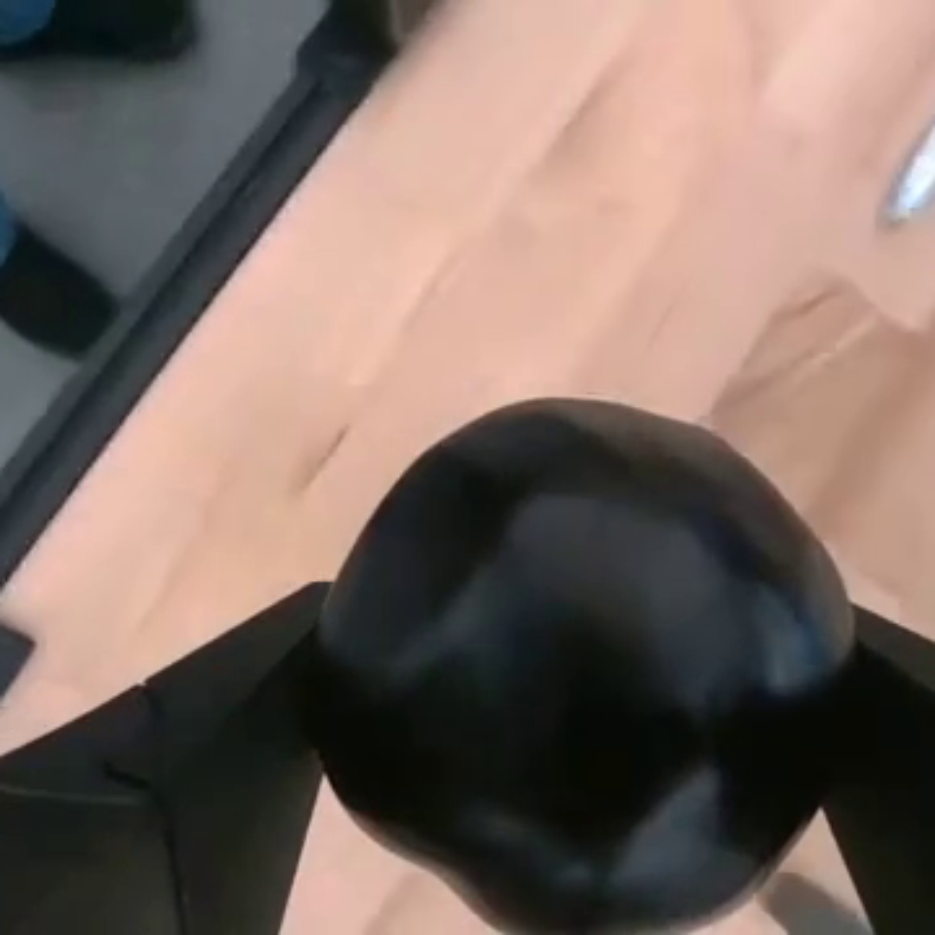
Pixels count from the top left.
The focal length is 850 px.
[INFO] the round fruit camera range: 7.5 centimetres.
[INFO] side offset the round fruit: Left 0.3 centimetres.
